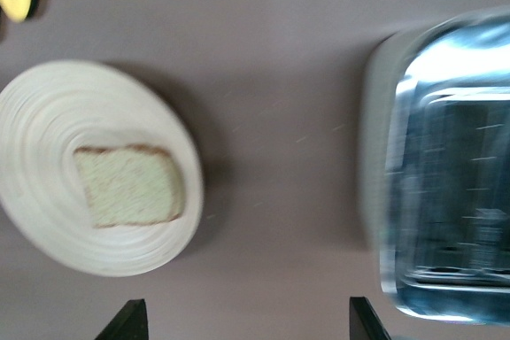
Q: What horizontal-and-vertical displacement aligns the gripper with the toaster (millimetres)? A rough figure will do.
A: Right 161 mm and up 56 mm
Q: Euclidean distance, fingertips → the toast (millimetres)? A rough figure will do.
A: 366 mm
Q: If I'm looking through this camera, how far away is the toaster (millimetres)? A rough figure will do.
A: 259 mm
